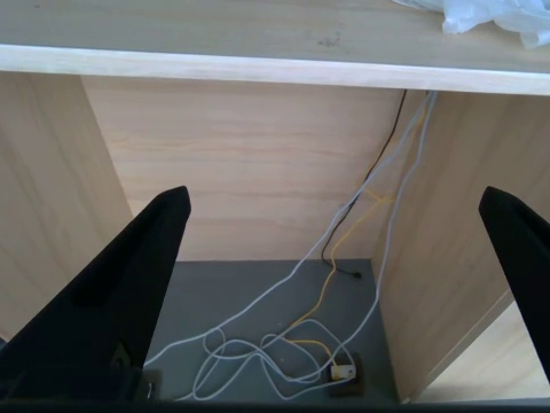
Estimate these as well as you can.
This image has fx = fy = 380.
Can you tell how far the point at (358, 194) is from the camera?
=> about 104.5 cm
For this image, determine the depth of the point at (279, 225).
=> about 115.6 cm
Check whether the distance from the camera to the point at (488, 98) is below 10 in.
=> no
